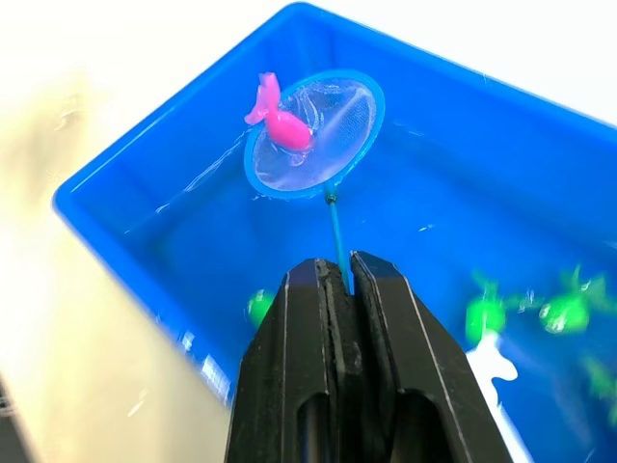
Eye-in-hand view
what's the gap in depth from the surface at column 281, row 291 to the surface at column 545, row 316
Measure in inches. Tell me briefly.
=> My estimate is 4.2 in.
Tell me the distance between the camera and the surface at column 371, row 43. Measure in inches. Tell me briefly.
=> That's 8.5 in.
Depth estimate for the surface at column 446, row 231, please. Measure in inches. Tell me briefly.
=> Roughly 8.3 in from the viewpoint.
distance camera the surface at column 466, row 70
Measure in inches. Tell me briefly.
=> It's 7.6 in away.
